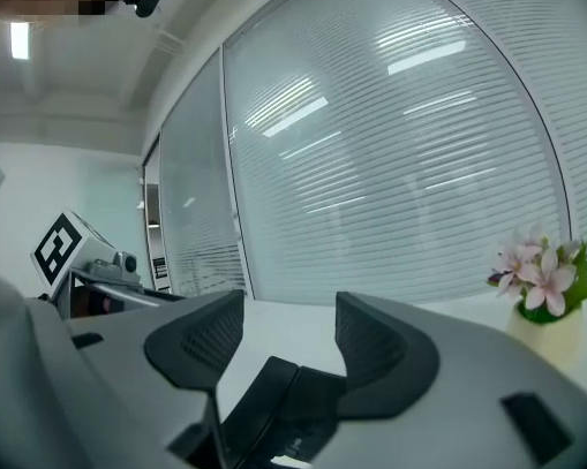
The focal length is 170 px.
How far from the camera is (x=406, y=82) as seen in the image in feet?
1.059

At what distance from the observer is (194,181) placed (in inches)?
35.62

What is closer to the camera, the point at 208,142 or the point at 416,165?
the point at 416,165

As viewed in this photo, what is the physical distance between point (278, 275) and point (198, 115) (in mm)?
1054

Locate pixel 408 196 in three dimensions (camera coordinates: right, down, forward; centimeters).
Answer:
(29.2, -8.8, 39.1)

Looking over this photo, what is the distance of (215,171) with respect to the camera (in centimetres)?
78.0

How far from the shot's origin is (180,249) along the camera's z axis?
107.2cm

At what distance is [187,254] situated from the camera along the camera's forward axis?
1017 mm

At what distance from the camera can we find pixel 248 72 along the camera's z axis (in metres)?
0.613

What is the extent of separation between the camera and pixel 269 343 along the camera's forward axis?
0.428 meters

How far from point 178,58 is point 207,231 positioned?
2007 millimetres

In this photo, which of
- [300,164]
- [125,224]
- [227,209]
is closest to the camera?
[300,164]

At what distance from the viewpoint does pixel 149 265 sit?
175.0 centimetres

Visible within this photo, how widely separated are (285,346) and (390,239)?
37.8cm

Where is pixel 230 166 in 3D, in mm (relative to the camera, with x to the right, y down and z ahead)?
(-281, -296, 703)

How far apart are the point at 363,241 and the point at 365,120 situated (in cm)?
34.5

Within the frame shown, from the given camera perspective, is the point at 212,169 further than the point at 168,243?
No

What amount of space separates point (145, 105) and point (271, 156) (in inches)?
110.80

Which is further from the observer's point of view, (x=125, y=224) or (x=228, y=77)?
(x=125, y=224)

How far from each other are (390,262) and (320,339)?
0.866 feet

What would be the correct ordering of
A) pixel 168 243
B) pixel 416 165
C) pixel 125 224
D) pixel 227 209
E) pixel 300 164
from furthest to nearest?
pixel 125 224 > pixel 168 243 > pixel 227 209 > pixel 300 164 > pixel 416 165

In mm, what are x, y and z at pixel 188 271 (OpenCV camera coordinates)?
(-674, 256, 1036)

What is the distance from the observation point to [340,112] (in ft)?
1.458
